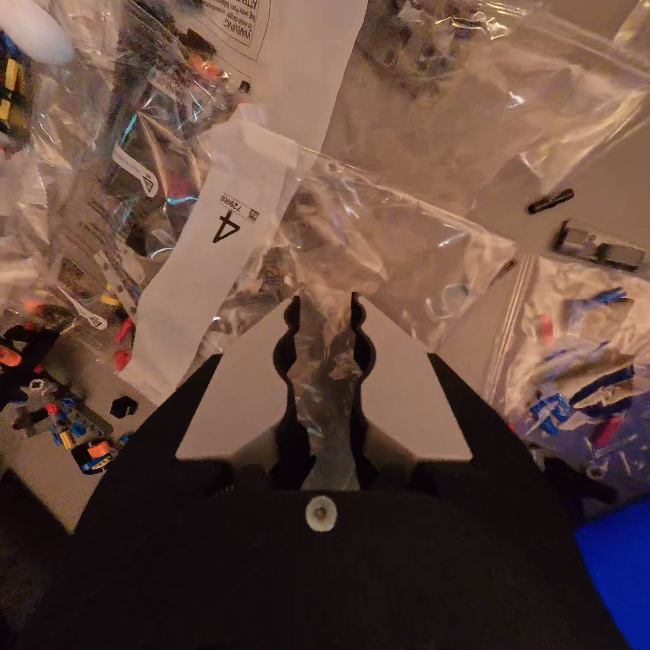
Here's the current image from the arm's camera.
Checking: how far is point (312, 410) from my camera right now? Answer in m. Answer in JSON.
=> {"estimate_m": 0.166}
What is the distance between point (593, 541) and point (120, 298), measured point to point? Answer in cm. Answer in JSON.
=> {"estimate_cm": 29.5}
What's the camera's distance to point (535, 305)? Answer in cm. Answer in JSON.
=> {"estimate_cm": 13.2}
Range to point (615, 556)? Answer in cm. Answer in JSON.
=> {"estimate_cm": 11.3}
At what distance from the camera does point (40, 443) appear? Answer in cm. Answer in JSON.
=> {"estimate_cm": 22.8}
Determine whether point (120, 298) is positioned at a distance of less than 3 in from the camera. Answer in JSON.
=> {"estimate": false}
